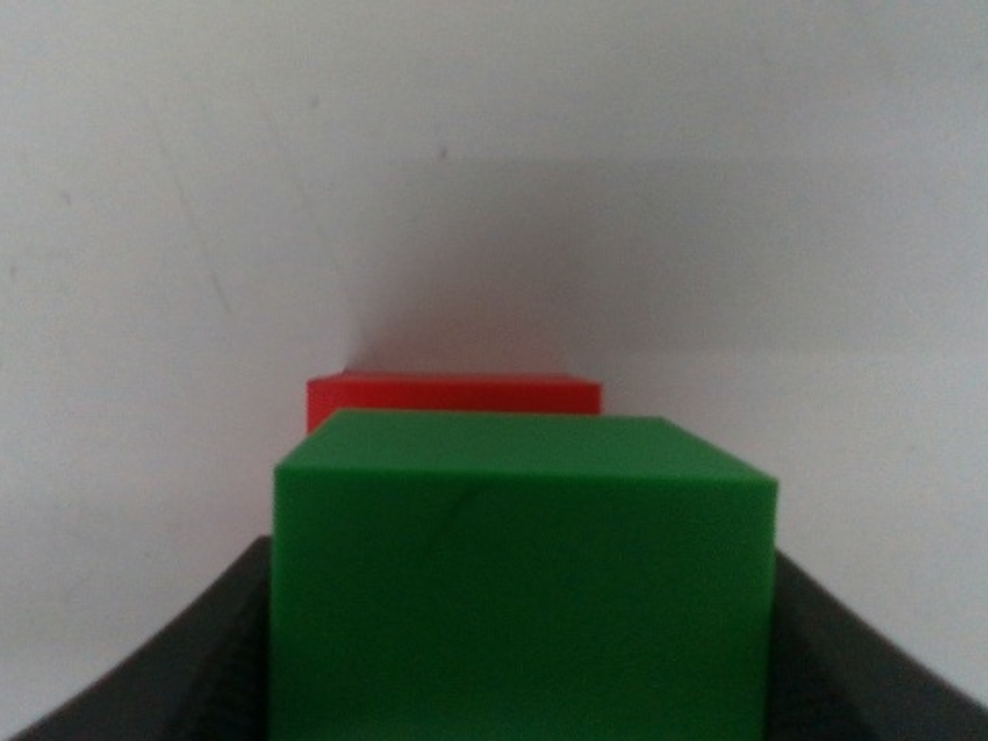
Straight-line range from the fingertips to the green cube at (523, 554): 2.1 cm.
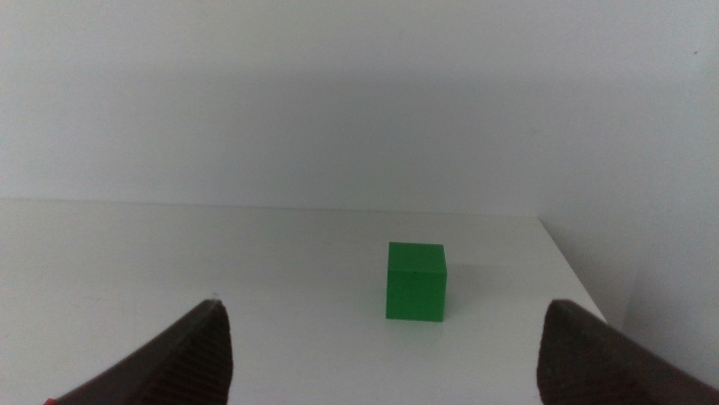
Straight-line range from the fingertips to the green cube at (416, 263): 32.8 cm.
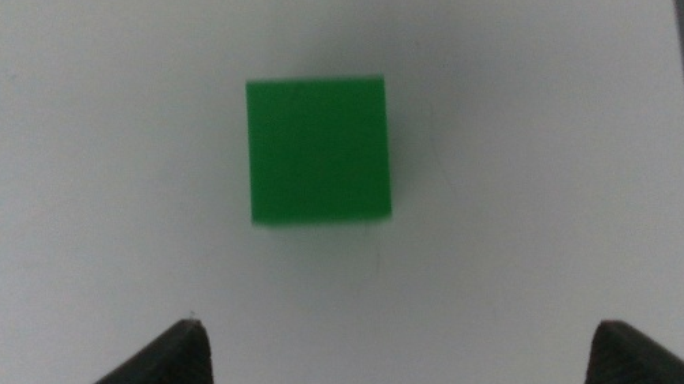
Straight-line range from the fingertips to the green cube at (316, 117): 12.1 cm.
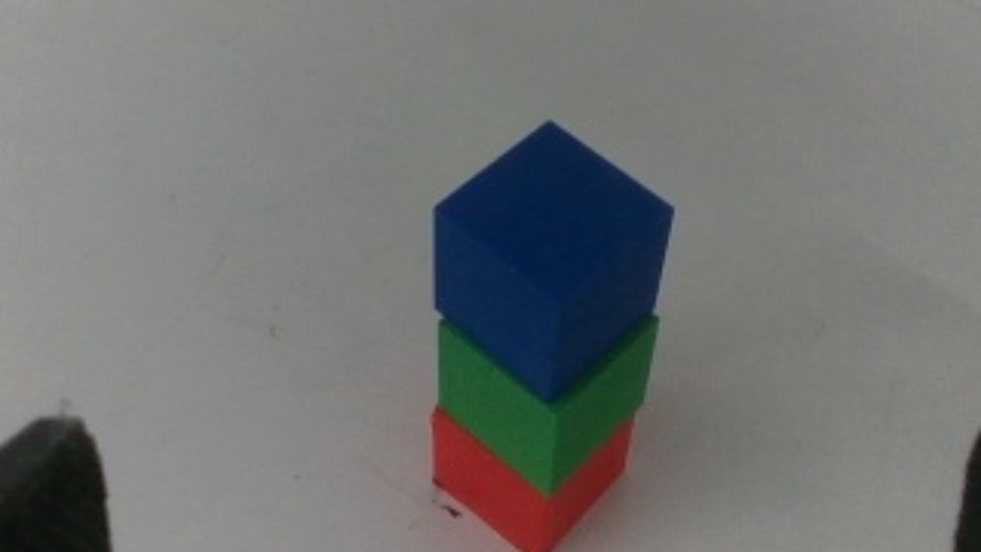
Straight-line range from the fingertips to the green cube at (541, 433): 30.6 cm.
